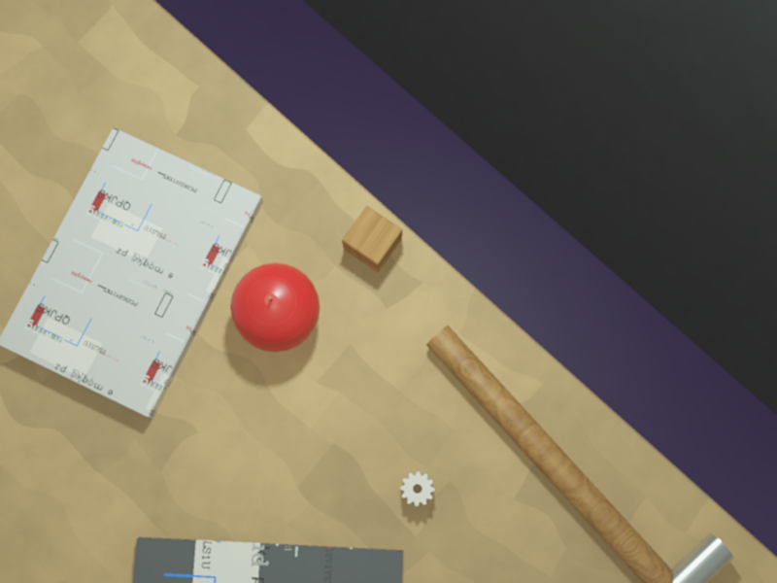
Does the camera see the cube at pixel (372, 239) from a shorter distance than the surface at (344, 138)? Yep
From the camera's point of view, which is nearer: the surface at (157, 275) or the surface at (597, 331)? Reply in plain English. Of the two, the surface at (157, 275) and the surface at (597, 331), the one nearest the camera is the surface at (157, 275).
Give me the range from the camera to the book at pixel (131, 272). No need to be exact. Reply in plain English. In camera coordinates, the book at pixel (131, 272) has a depth of 100 cm.
What depth does the camera see the gear at pixel (423, 486) at? No need to be exact. Reply in plain English. In this image, the depth of the gear at pixel (423, 486) is roughly 96 cm.
depth from camera for the surface at (320, 428)
No need to be exact. Reply in plain English. From the lens, the surface at (320, 428) is about 99 cm away.
Distance of the surface at (140, 228) from the lens? No need to be exact. Reply in plain English. From where the picture was taken, the surface at (140, 228) is about 100 cm away.
How far is the cube at pixel (372, 239) away from the gear at pixel (423, 486)? No need to be exact. Reply in plain English. The cube at pixel (372, 239) and the gear at pixel (423, 486) sit about 20 cm from each other.
